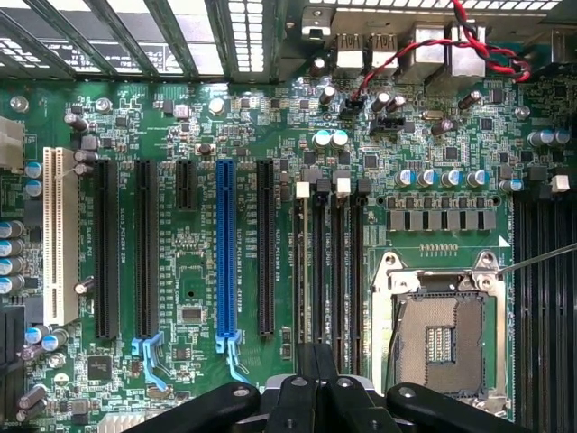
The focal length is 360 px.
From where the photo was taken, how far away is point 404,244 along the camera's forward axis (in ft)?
0.640

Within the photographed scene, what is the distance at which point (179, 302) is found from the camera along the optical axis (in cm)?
18.7

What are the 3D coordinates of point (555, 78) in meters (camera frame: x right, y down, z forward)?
(0.154, -0.082, 0.202)

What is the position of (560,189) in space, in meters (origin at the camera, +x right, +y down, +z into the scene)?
(0.142, -0.016, 0.183)

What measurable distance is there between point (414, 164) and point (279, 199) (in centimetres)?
7.7

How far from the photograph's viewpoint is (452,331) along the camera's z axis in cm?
19.5

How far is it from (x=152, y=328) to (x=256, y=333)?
0.175 ft

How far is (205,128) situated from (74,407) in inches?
6.31

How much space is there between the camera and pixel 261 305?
0.182 m

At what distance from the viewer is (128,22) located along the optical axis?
0.611ft

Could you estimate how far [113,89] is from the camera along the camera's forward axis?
0.185 meters

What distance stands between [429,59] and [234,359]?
0.174 m

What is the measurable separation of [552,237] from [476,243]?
4.3cm

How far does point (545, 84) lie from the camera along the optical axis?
201 millimetres

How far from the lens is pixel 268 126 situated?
0.191 metres

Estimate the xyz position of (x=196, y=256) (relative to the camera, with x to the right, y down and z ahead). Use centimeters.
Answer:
(-4.9, 1.9, 18.8)

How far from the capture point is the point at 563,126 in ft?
0.663

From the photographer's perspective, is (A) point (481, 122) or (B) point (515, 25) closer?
(B) point (515, 25)

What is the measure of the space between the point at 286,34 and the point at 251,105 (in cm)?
4.0
